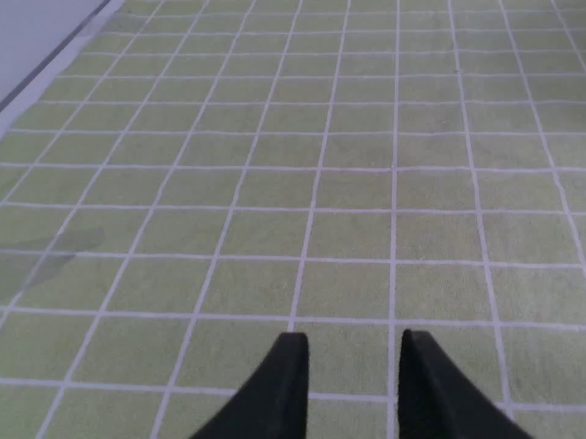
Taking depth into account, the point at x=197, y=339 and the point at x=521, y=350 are 146 mm apart.
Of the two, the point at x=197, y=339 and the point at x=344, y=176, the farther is the point at x=344, y=176.
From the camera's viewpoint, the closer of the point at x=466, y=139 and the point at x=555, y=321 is the point at x=555, y=321.
